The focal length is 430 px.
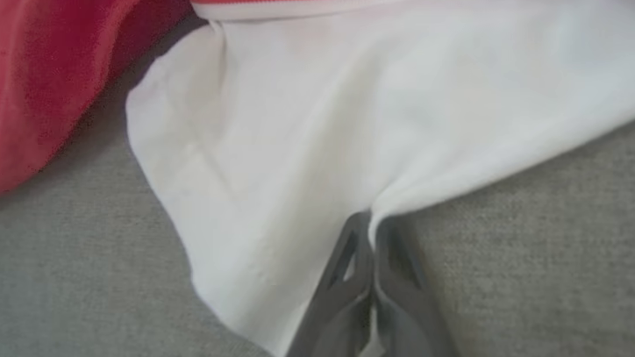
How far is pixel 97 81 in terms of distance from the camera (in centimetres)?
15.9

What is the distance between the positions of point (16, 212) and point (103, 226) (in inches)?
2.20

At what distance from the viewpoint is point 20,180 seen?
6.99 inches

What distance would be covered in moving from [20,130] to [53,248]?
0.135 feet

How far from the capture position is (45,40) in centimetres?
14.4

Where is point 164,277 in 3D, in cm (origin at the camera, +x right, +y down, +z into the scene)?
(-4.4, 2.9, 13.0)

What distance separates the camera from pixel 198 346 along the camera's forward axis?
116 millimetres

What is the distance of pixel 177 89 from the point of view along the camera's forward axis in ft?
0.460

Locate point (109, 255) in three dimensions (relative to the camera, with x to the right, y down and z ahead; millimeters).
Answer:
(-66, 25, 146)

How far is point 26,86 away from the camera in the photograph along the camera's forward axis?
149 millimetres

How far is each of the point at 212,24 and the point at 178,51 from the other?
0.014 metres

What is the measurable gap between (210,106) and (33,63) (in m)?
0.055

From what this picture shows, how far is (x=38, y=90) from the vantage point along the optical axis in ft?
0.499

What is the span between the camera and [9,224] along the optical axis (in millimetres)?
182

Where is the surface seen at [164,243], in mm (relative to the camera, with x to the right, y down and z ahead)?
(-45, 19, 133)

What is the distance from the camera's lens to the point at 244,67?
140 millimetres

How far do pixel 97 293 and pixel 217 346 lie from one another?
0.052 meters

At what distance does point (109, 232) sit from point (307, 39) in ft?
0.291
